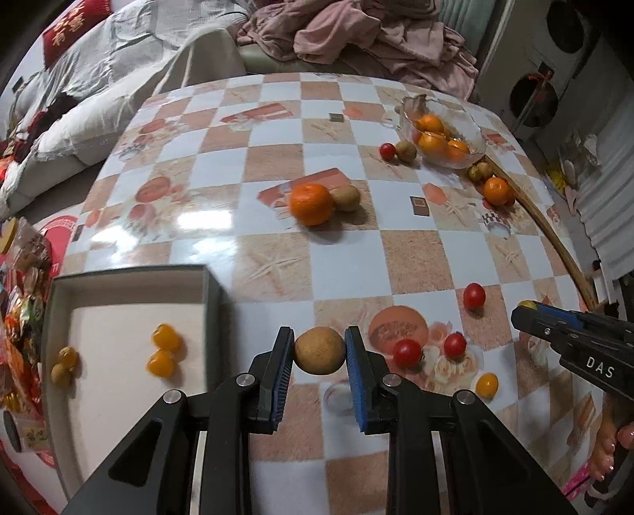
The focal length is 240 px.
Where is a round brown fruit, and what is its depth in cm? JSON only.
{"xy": [319, 351], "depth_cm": 10.3}
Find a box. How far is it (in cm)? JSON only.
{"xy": [213, 293], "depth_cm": 16.8}
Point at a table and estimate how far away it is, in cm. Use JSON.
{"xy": [277, 131], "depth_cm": 27.6}
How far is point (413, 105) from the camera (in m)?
0.269
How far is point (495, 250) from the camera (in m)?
0.226
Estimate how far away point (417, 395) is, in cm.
6.5
